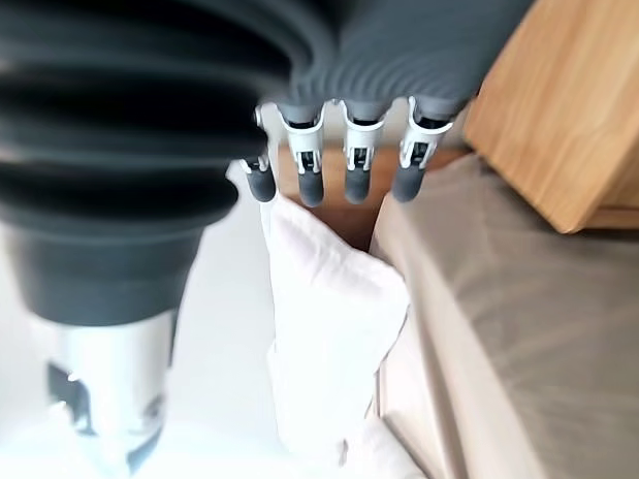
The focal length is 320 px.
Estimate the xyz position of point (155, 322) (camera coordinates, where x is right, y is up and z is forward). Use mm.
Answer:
(-36, -18, 69)

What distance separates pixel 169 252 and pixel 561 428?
35.5cm

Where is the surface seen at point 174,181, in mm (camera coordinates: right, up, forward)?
(-27, 11, 61)

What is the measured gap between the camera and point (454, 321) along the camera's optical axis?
0.362 metres

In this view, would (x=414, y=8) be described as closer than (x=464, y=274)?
Yes

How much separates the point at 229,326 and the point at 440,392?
63.3cm

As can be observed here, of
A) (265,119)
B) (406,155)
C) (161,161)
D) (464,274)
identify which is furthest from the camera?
(265,119)

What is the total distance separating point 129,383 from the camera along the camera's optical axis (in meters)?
0.070

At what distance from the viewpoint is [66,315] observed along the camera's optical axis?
2.44 inches

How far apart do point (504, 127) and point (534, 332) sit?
0.921ft

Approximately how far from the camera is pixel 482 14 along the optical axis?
67 mm

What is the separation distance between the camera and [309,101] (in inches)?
3.36

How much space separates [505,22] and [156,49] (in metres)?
0.069

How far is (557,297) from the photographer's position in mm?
355

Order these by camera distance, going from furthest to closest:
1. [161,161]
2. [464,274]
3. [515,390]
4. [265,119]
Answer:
[265,119], [464,274], [515,390], [161,161]

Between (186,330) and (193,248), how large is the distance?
0.887m

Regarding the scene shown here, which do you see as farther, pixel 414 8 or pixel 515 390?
pixel 515 390

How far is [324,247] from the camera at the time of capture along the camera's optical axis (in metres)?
0.567

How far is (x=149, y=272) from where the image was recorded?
0.064m

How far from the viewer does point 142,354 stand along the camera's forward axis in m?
0.070

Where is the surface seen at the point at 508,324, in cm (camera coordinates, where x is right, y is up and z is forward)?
(19.7, -8.9, 34.6)

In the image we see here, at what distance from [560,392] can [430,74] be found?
13.31 inches

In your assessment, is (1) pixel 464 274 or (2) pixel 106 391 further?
(1) pixel 464 274
